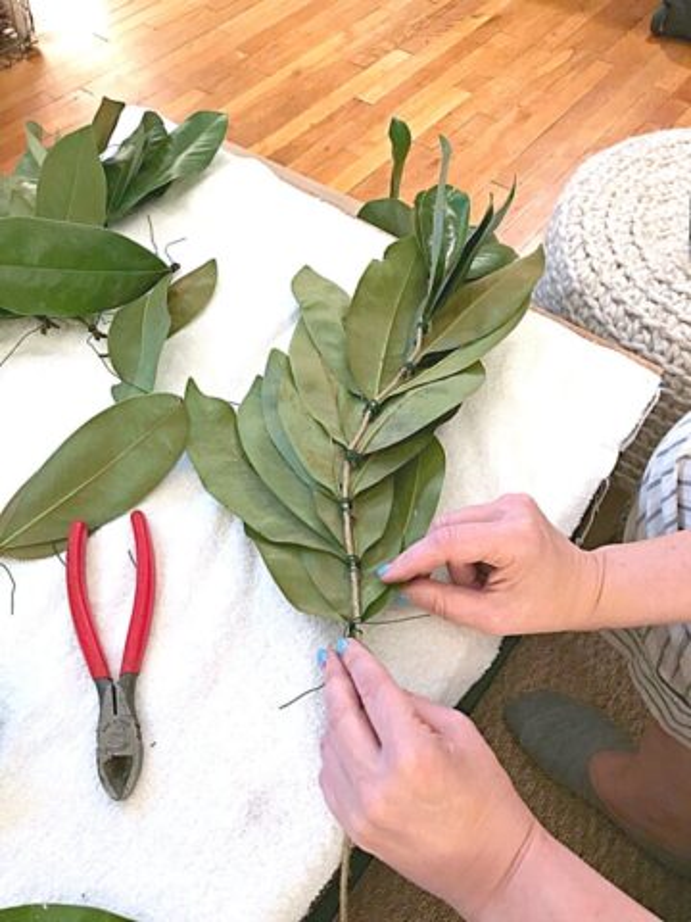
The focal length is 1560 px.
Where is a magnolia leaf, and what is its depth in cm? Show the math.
Location: (238, 473)
Edges: (185, 394), (317, 550)
Size in the image = √((317 − 185)² + (550 − 394)²) = 204 px
Physical size ≈ 13.6 cm
Distance from the camera = focal length × physical size / size in the image = 1560 × 13.6 / 204 = 104.0 cm
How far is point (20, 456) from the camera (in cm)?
106.5
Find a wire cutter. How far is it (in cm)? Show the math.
Location: (121, 688)
Edges: (121, 800), (133, 515)
Size in the image = √((133 − 121)² + (800 − 515)²) = 285 px
Physical size ≈ 17.0 cm
Distance from the camera = focal length × physical size / size in the image = 1560 × 17.0 / 285 = 93.1 cm
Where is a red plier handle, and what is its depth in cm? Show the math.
Location: (137, 609)
Edges: (110, 677), (131, 515)
Size in the image = √((131 − 110)² + (677 − 515)²) = 163 px
Physical size ≈ 10.2 cm
Distance from the camera = focal length × physical size / size in the image = 1560 × 10.2 / 163 = 97.6 cm
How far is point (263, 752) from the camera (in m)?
0.935
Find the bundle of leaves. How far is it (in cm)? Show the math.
Location: (363, 404)
Edges: (271, 573), (509, 196)
Size in the image = √((509 − 271)² + (573 − 196)²) = 446 px
Physical size ≈ 30.4 cm
Distance from the camera = focal length × physical size / size in the image = 1560 × 30.4 / 446 = 106.3 cm
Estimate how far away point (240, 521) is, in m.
1.034
